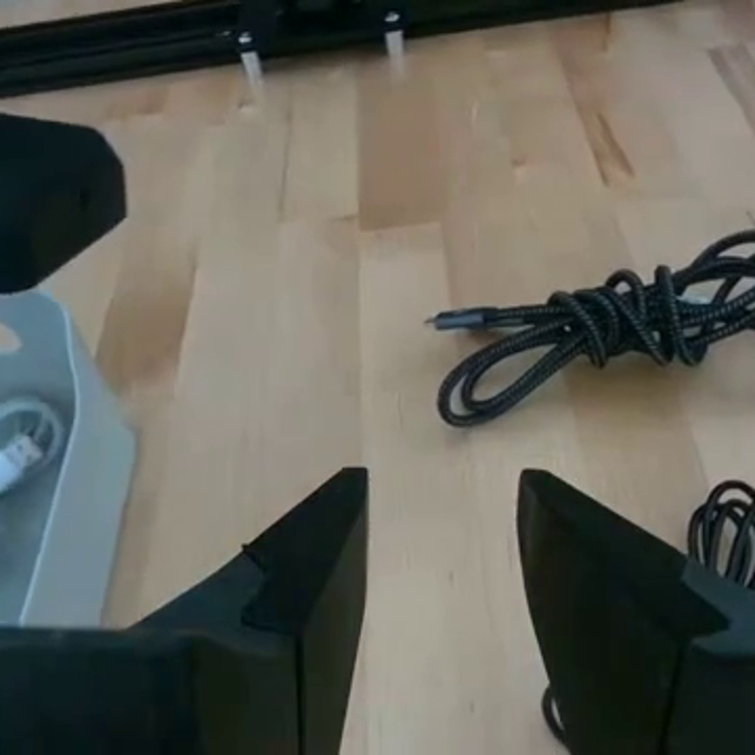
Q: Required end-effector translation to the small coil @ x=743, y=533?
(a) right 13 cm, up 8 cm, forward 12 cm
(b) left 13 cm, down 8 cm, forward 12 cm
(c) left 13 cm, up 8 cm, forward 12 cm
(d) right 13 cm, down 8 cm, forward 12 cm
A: d
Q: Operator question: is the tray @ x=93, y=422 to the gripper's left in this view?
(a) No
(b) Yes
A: b
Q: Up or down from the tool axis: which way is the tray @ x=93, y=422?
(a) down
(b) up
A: a
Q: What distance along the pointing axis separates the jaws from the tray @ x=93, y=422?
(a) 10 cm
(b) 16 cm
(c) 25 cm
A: b
